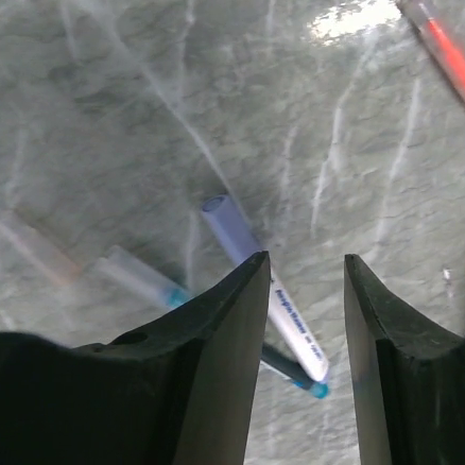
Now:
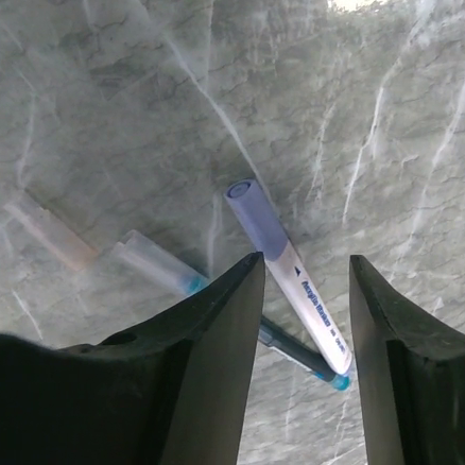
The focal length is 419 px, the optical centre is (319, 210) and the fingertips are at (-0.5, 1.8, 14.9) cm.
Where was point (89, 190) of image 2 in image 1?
[74, 209]
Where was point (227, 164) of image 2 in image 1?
[202, 180]
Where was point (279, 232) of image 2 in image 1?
[253, 243]
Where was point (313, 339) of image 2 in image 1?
[290, 347]
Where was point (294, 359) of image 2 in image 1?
[274, 368]
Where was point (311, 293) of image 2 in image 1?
[285, 301]
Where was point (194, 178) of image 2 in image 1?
[172, 195]
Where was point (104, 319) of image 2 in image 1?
[88, 333]
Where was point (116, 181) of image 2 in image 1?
[99, 199]
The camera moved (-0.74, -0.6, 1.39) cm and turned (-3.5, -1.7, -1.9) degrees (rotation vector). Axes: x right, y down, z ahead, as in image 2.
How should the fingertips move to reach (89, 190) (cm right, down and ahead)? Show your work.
Same point in image 1: (74, 209)
Lens distortion: small
Without the rotation = (74, 209) rotated by (3.5, 1.7, 1.9) degrees = (90, 176)
Disparity in y = 176 − 190 = -14 px
Pixels from centre = 176 − 210 = -34 px
Depth = (focal length × move down − pixels from centre × move ahead) ÷ disparity = (419 × (-0.6) − (-34) × 1.39) ÷ (-14) = (-251.4 − (-47.26)) ÷ (-14) = -204.14 ÷ (-14) = 14.6 cm
Right of the camera = (x − centre x) × depth ÷ focal length = (89 − 319) × 14.6 ÷ 419 = -8.0 cm
Down from the camera = (y − centre y) × depth ÷ focal length = (190 − 210) × 14.6 ÷ 419 = -0.7 cm
From the fingertips = (right, down, depth) − fingertips = (-8.0, -0.7, 14.6) − (-0.5, 1.8, 14.9) = (-7.5, -2.5, -0.3) cm
Is that point where the fingertips would close? no
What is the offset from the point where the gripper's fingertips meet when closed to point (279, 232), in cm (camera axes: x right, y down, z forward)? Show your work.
Same point in image 1: (253, 243)
Lens distortion: small
Without the rotation = (253, 243) rotated by (3.5, 1.7, 1.9) degrees = (265, 215)
Disparity in y = 215 − 232 = -17 px
Pixels from centre = 215 − 210 = 5 px
Depth = (focal length × move down − pixels from centre × move ahead) ÷ disparity = (419 × (-0.6) − 5 × 1.39) ÷ (-17) = (-251.4 − 6.95) ÷ (-17) = -258.35 ÷ (-17) = 15.2 cm
Right of the camera = (x − centre x) × depth ÷ focal length = (279 − 319) × 15.2 ÷ 419 = -1.5 cm
Down from the camera = (y − centre y) × depth ÷ focal length = (232 − 210) × 15.2 ÷ 419 = 0.8 cm
From the fingertips = (right, down, depth) − fingertips = (-1.5, 0.8, 15.2) − (-0.5, 1.8, 14.9) = (-1.0, -1.0, 0.3) cm
Is that point where the fingertips would close? maybe
